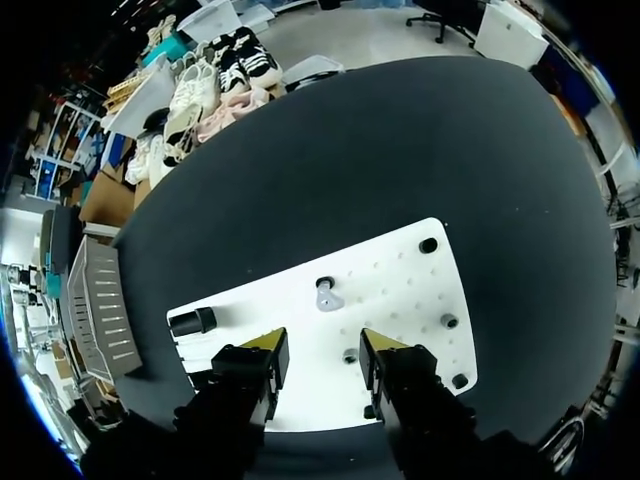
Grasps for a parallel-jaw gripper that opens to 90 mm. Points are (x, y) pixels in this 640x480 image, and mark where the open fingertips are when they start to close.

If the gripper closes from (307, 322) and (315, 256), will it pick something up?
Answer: No

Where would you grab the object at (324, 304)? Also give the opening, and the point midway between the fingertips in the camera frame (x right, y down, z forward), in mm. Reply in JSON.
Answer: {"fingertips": [[313, 310], [351, 278]], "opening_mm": 37, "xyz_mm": [5, 31, 148]}

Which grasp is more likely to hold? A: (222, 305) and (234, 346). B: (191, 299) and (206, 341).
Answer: B

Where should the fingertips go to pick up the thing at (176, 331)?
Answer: [[191, 299], [205, 341]]

